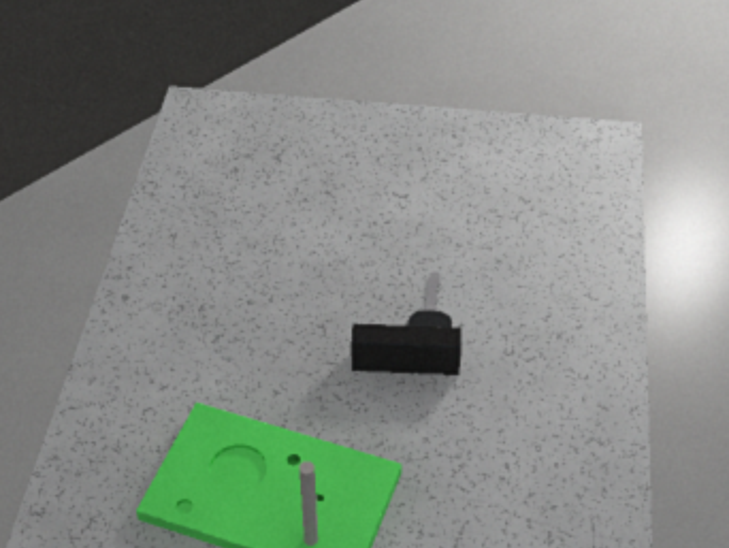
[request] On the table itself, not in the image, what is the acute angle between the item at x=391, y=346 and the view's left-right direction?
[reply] 3°
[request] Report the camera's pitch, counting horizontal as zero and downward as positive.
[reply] 47°
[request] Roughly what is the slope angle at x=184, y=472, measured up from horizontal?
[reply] 0°
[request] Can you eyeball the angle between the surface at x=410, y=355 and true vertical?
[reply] 2°
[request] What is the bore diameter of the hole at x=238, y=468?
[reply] 0.032 metres
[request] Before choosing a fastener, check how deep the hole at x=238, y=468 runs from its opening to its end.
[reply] 0.003 metres
